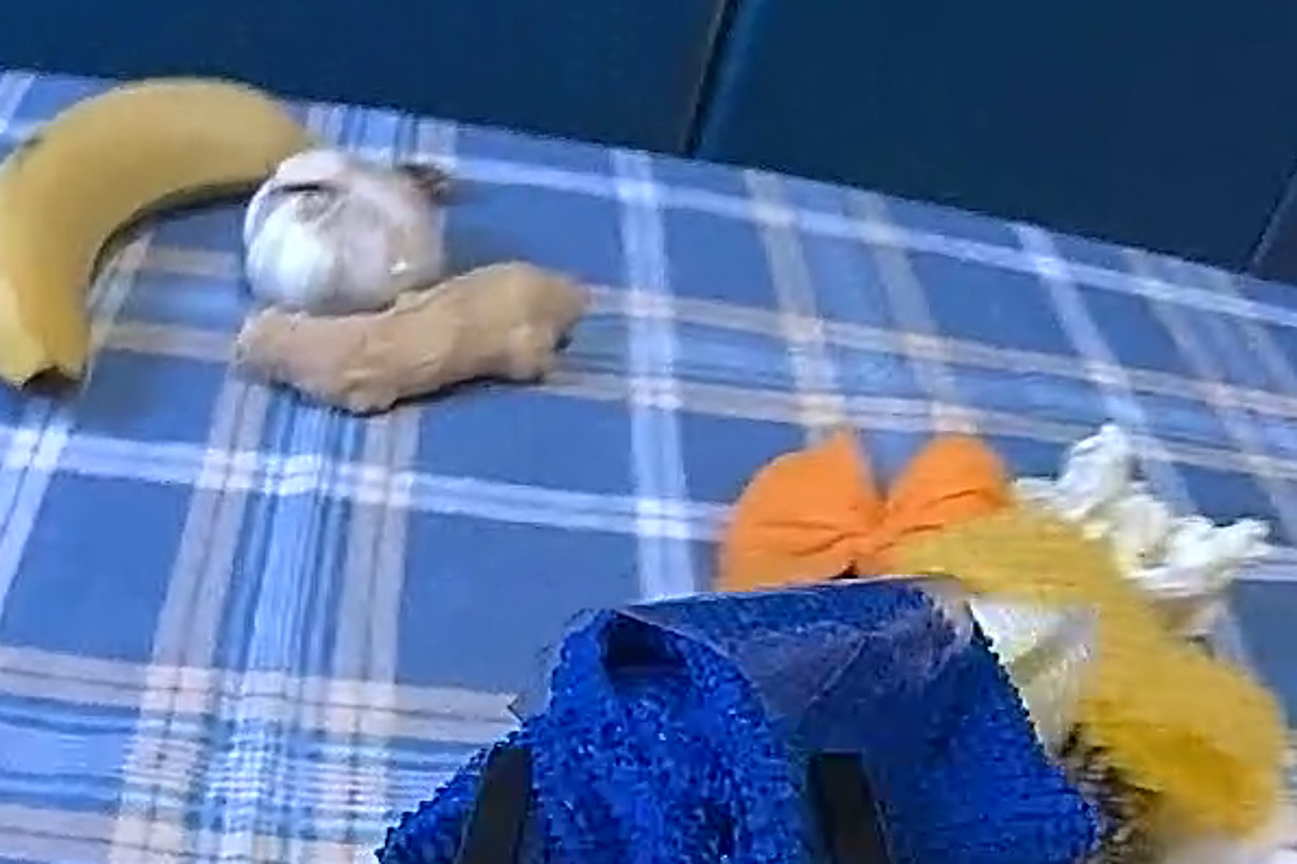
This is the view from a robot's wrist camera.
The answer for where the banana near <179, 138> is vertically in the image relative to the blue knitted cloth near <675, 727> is up.
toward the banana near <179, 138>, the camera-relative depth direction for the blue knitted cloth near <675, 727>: farther
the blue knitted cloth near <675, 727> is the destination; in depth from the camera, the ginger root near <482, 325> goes closer
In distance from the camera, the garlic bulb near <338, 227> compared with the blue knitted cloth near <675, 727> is farther.
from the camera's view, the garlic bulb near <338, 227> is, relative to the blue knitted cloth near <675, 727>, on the left.
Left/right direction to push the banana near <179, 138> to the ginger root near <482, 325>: right.
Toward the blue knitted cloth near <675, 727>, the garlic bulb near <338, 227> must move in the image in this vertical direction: down.
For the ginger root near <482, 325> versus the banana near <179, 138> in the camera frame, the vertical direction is down.
